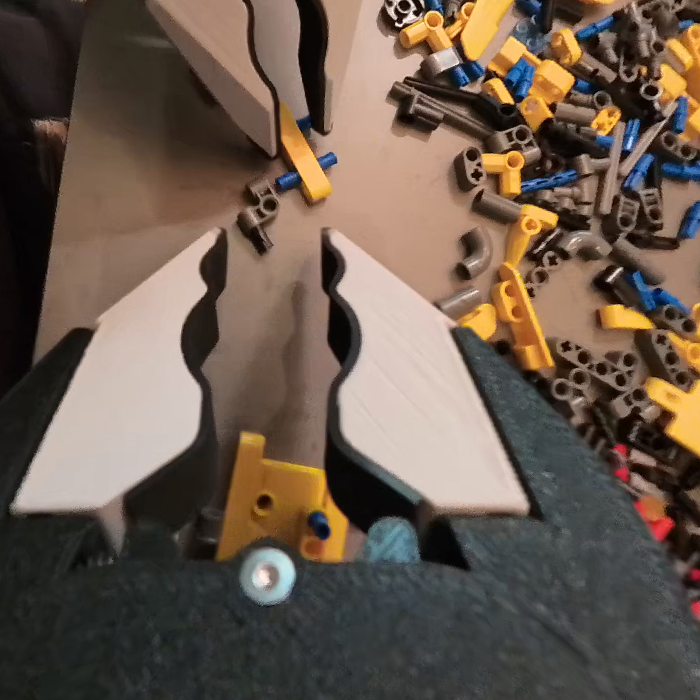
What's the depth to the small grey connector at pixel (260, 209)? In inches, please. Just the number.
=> 6.1
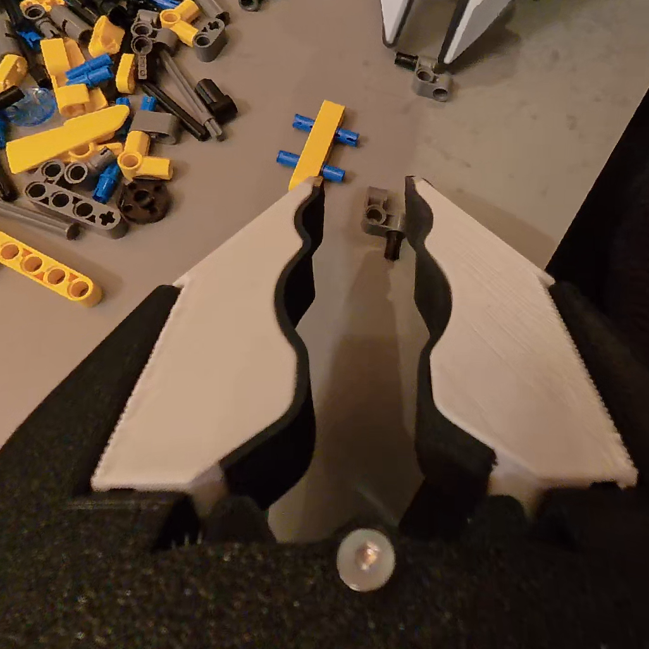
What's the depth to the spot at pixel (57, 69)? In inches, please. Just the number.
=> 6.8
